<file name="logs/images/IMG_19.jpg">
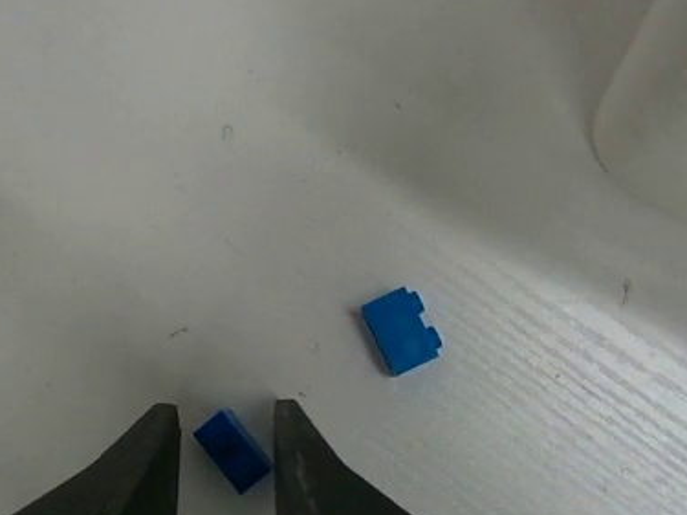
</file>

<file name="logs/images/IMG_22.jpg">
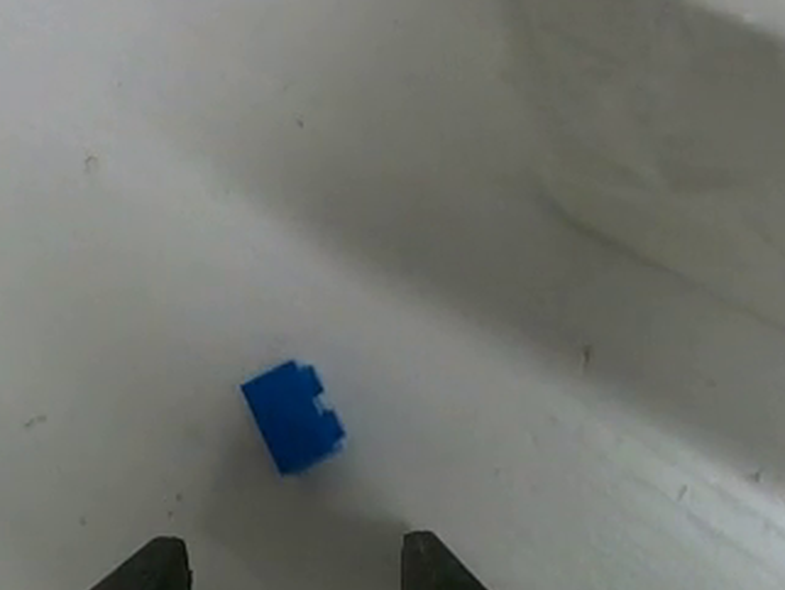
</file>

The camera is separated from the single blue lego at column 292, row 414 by 6 inches.
